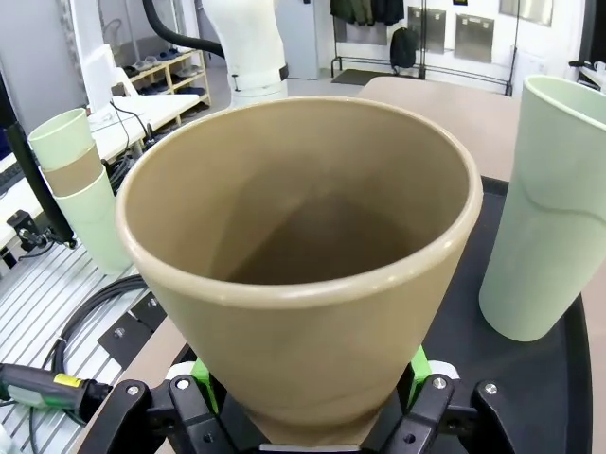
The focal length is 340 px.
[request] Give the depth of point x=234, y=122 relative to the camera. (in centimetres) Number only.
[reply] 10.2
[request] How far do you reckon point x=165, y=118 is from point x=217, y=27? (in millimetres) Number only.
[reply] 382
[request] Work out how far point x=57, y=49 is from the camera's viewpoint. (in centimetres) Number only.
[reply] 206.6
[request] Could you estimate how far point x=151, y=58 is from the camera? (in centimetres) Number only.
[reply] 242.0
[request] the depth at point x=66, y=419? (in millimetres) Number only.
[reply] 297
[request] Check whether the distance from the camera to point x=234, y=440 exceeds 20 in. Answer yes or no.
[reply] no
